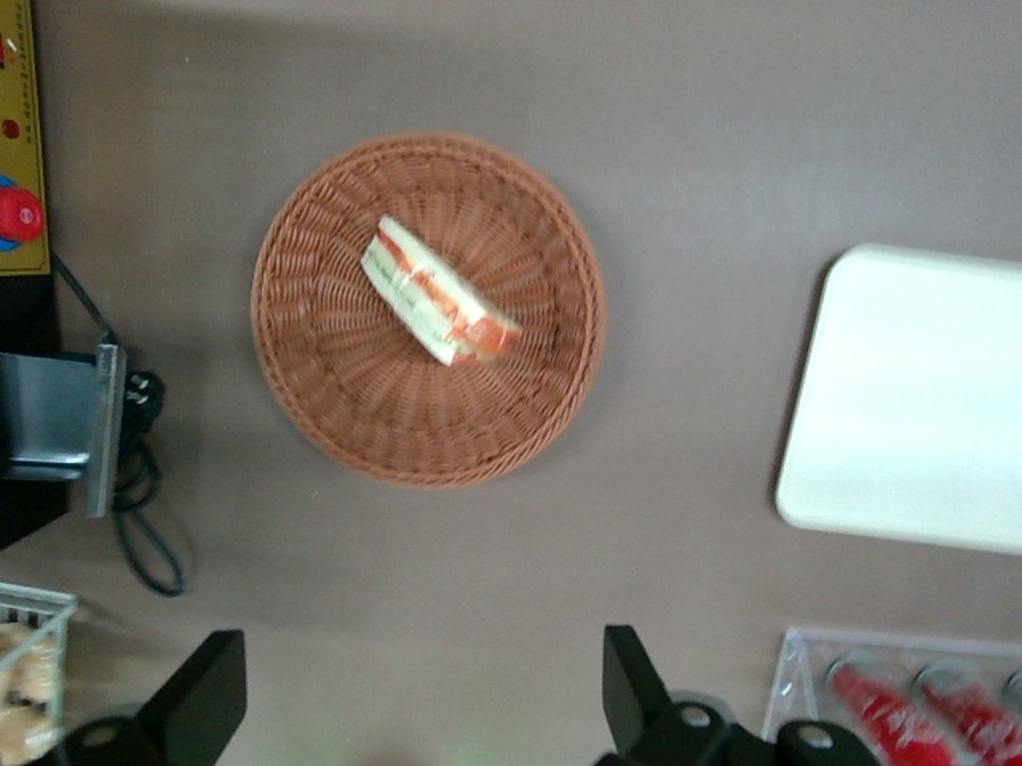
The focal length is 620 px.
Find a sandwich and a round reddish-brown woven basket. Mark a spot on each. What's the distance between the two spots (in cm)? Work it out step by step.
Sandwich: pixel (436, 296), depth ≈ 45.9 cm
Round reddish-brown woven basket: pixel (320, 369), depth ≈ 55.8 cm
Gap in the image plane ≈ 12.8 cm
Depth gap = 55.8 − 45.9 = 9.9 cm
Total distance = √(gap in the image plane² + depth gap²) = √(12.8² + 9.9²) = 16.2 cm
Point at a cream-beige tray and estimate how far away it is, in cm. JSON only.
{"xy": [911, 399], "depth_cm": 58.1}
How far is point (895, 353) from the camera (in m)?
0.571
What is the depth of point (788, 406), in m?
0.584
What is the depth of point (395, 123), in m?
0.530
